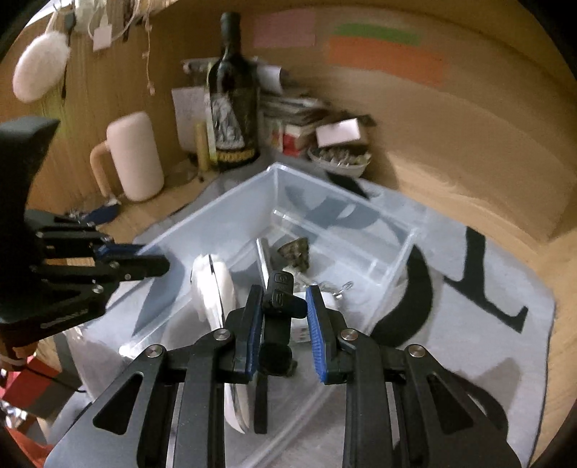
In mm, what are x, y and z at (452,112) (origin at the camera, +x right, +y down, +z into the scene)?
(271, -203, 234)

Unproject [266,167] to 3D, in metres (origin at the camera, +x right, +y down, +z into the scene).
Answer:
(-0.027, -0.120, 0.357)

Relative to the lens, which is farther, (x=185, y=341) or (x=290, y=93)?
(x=290, y=93)

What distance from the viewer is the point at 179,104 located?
35.4 cm

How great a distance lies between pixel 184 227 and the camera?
6.75 inches

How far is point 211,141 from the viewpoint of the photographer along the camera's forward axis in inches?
14.55

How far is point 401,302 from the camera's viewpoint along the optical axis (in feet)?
0.65

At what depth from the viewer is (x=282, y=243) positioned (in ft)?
0.83

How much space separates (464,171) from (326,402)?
0.39 metres

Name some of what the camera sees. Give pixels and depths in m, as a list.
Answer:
- bin (274, 173): 0.237 m

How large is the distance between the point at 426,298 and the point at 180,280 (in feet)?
0.85

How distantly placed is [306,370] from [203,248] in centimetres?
14.4

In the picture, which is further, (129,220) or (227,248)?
(129,220)

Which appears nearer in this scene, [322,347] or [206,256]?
[322,347]

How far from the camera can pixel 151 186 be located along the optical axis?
1.101 ft

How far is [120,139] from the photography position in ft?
0.82

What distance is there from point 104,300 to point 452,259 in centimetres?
35.8

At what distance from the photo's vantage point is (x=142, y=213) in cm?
31.9
